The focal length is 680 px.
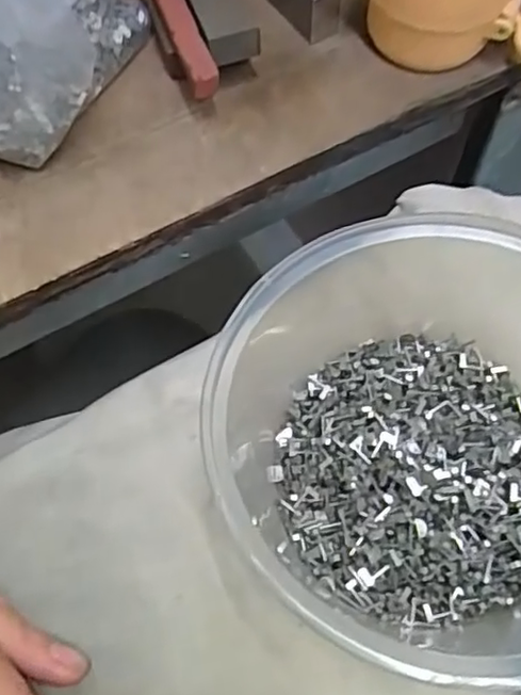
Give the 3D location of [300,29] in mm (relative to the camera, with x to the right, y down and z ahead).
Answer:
(20, -154, 330)

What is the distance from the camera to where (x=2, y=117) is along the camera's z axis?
28.6 cm

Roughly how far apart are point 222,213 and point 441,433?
0.439 feet

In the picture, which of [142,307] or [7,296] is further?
[142,307]

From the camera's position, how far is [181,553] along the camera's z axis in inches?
9.76

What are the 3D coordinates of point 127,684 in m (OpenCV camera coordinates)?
(-0.045, 0.114, 0.229)

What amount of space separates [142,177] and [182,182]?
2.0cm

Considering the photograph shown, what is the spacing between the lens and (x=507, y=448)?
23.8cm

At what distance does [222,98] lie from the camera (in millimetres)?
319

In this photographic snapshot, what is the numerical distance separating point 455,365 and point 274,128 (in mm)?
137

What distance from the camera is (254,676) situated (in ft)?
0.748

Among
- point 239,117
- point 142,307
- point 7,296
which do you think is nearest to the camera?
point 7,296

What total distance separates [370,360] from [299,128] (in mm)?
117

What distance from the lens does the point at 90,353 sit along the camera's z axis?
17.87 inches

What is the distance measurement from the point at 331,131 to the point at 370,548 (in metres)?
0.180

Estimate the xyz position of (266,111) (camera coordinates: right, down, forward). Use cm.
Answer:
(0.3, -11.0, 31.7)

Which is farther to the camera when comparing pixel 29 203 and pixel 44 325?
pixel 44 325

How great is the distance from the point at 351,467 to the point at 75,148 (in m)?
0.188

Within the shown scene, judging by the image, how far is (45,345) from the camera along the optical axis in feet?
1.459

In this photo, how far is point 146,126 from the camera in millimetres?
315

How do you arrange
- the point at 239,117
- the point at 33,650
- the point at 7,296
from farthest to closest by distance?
the point at 239,117
the point at 7,296
the point at 33,650

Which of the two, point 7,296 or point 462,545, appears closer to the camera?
point 462,545

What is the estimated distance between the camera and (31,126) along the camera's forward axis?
284mm
